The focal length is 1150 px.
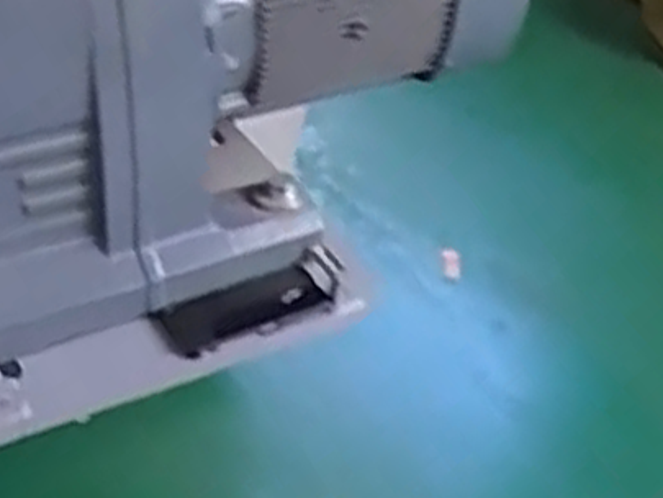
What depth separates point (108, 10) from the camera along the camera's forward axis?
1014 mm

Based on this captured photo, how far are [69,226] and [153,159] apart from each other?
0.106m

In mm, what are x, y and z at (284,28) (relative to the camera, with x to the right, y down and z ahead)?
(-49, -226, 1173)

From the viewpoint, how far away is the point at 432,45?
128.4cm

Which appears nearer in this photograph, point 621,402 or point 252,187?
point 252,187

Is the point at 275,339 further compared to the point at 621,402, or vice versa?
the point at 621,402

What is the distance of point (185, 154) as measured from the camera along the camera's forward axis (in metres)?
1.169

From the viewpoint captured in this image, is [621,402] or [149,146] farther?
[621,402]

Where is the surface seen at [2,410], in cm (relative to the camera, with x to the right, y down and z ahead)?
(-29.7, 14.6, 101.4)

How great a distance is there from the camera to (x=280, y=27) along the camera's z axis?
3.840 ft

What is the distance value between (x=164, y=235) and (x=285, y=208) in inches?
5.80

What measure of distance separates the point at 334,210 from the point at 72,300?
4.027 feet

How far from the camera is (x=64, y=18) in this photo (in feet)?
3.256

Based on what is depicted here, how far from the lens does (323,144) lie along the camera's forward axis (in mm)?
2396

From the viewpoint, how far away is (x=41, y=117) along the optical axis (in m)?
1.016

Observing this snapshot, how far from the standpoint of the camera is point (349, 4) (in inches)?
47.28

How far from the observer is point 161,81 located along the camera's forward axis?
107.6 centimetres

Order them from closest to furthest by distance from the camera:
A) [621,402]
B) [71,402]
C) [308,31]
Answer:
[71,402] → [308,31] → [621,402]

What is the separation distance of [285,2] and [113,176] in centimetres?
25.4

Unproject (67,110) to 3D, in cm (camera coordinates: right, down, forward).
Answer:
(-24.0, -12.6, 102.7)

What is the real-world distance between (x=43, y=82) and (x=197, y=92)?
0.565 ft

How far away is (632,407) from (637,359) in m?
0.163

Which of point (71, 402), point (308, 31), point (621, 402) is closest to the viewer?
point (71, 402)
